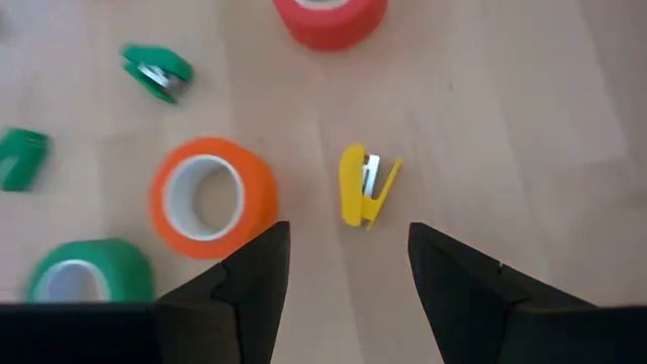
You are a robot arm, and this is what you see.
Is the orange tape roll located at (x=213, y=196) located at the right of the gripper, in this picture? no
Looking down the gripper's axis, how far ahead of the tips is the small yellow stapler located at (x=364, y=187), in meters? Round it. 0.05 meters
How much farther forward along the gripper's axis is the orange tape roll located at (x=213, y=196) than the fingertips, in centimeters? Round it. 8 centimeters
